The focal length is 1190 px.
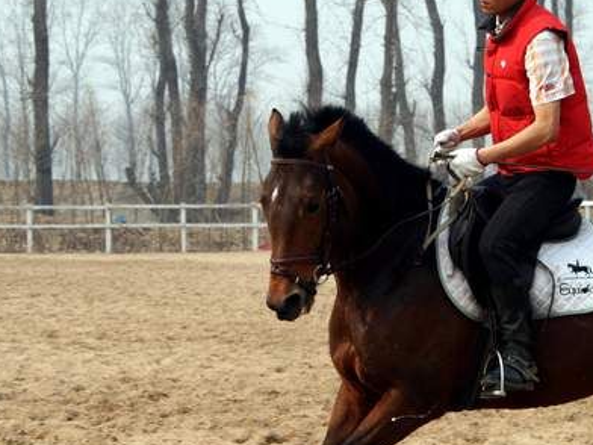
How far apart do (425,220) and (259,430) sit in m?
3.87

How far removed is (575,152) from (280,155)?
1362 mm

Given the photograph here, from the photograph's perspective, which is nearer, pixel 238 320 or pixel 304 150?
pixel 304 150

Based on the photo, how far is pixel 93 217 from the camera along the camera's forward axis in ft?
131

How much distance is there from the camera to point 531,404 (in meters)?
5.42

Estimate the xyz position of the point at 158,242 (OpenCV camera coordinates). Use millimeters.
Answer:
(-3848, 575, 33508)

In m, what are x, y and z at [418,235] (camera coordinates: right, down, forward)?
(0.56, 0.06, 5.45)

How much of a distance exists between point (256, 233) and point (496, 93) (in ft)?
93.4

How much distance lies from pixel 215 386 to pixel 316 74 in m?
28.3

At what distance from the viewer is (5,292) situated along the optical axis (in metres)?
18.2

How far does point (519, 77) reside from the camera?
5381mm

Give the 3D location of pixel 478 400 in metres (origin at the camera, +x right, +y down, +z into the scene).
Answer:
(0.82, 0.80, 5.33)

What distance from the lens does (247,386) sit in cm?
1067

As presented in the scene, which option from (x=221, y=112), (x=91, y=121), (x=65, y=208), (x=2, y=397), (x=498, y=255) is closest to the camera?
(x=498, y=255)

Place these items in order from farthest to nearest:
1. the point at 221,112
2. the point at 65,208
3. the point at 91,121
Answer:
the point at 91,121
the point at 221,112
the point at 65,208

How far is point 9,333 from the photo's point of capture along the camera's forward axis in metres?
13.5

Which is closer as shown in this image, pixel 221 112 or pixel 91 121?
pixel 221 112

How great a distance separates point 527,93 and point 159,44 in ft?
118

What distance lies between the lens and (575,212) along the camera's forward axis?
5565 mm

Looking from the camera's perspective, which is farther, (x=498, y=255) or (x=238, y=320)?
(x=238, y=320)

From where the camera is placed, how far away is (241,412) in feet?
31.5

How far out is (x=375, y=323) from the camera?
5.20 metres

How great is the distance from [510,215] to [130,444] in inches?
163
